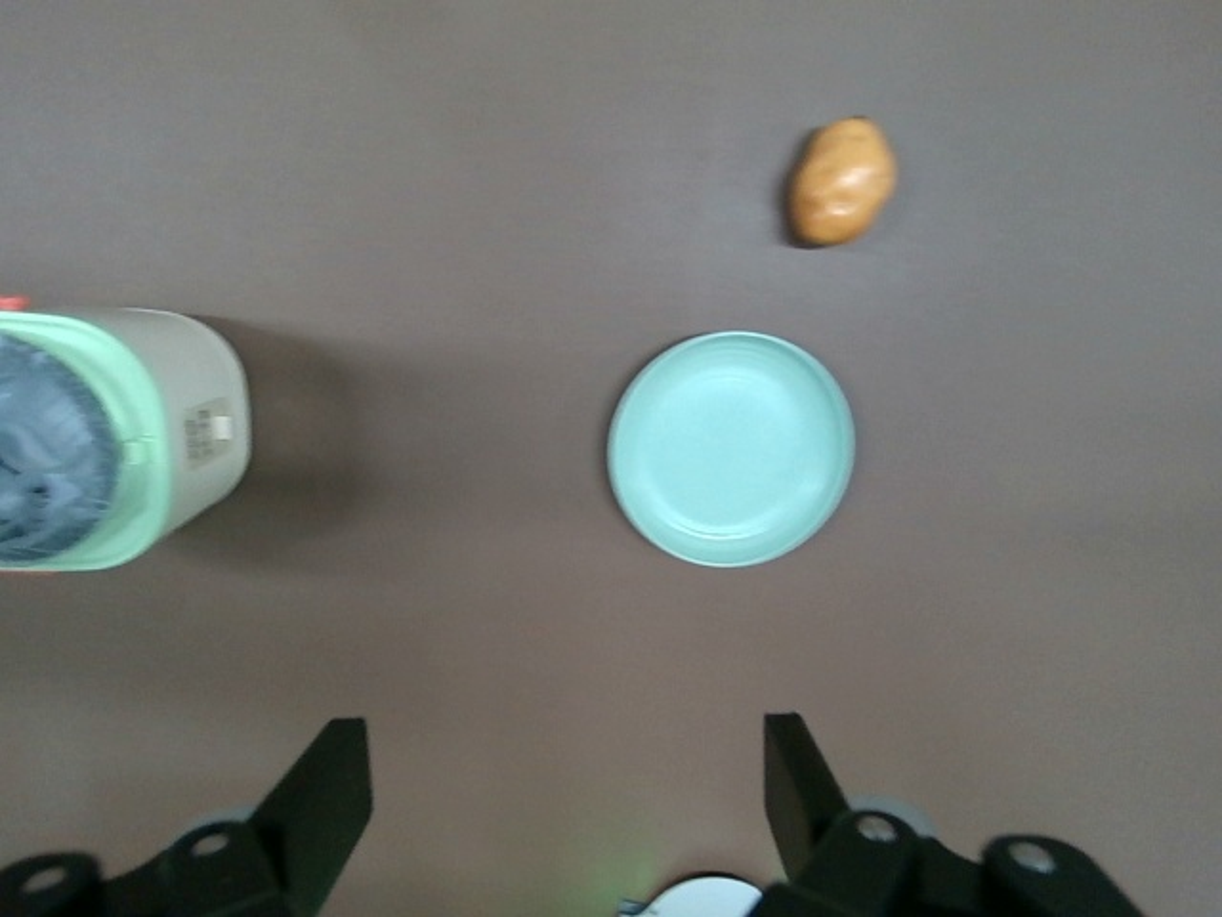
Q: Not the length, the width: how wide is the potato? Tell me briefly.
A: Approximately 6.8 cm.
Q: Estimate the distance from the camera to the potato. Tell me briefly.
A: Roughly 53.1 cm from the viewpoint.
